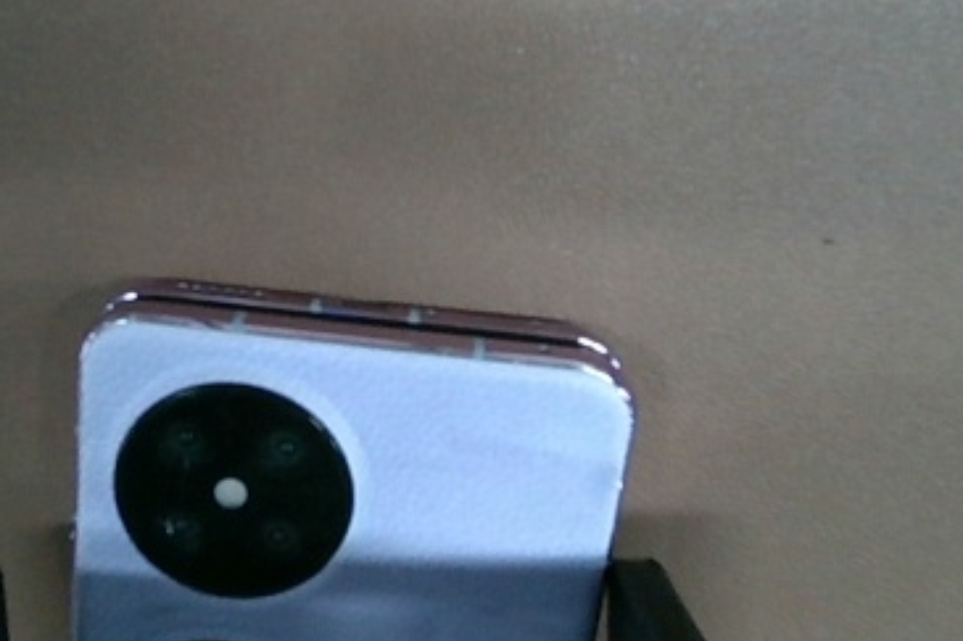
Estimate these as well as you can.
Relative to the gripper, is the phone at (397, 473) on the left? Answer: no
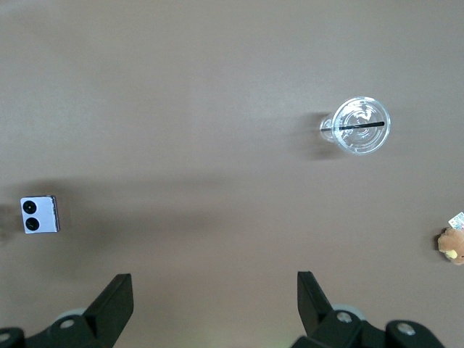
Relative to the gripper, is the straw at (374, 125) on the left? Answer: no
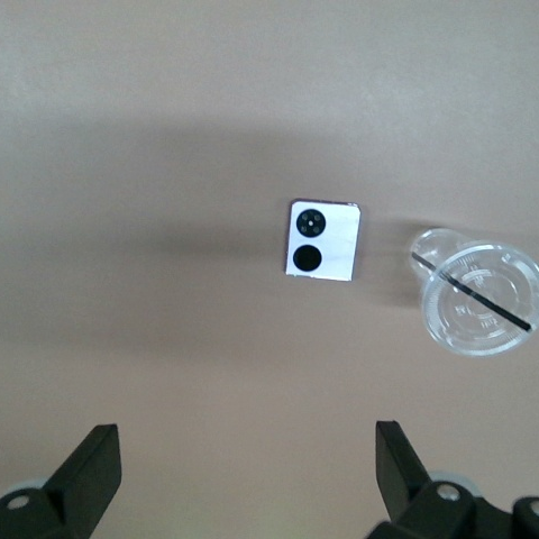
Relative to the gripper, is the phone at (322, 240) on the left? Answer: no
